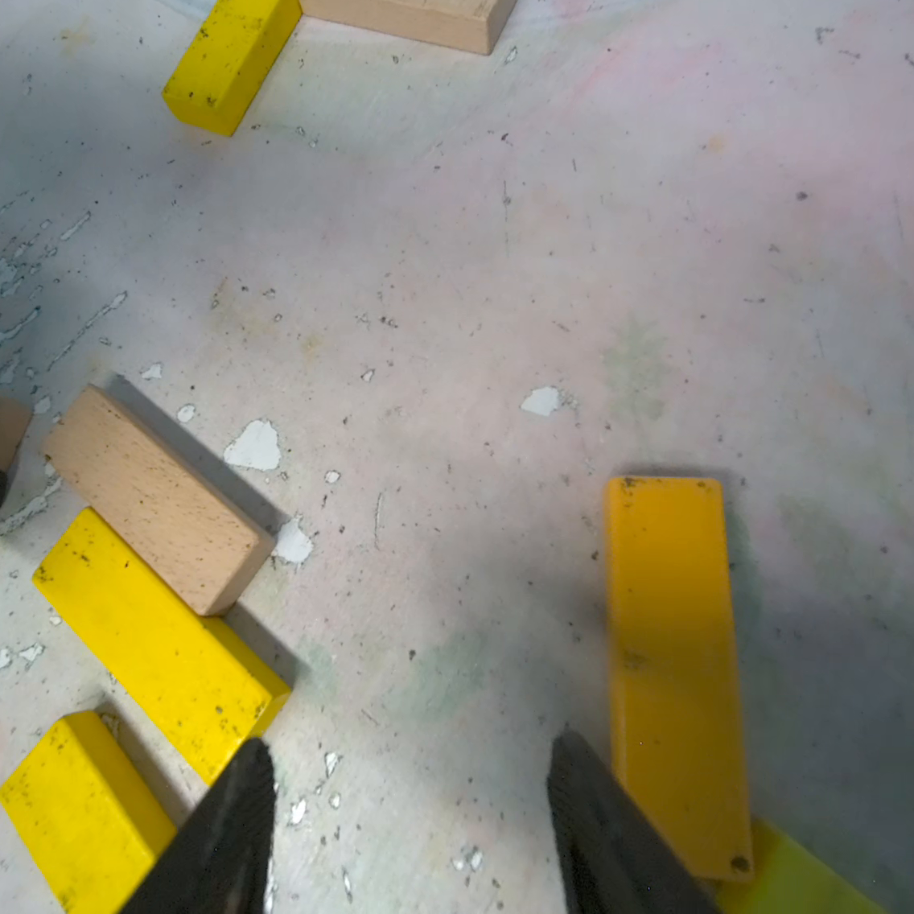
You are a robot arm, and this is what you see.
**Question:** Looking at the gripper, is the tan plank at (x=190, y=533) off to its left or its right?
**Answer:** Left.

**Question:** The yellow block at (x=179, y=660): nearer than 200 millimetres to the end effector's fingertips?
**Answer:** Yes.

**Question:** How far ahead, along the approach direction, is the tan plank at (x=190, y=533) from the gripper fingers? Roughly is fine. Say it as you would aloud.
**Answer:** Eighty-three millimetres.

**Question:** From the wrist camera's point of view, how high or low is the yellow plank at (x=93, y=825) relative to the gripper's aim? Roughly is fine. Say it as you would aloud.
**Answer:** Seventy-five millimetres down.

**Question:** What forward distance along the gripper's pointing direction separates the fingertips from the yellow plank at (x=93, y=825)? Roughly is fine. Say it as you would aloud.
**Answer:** Thirty-two millimetres.

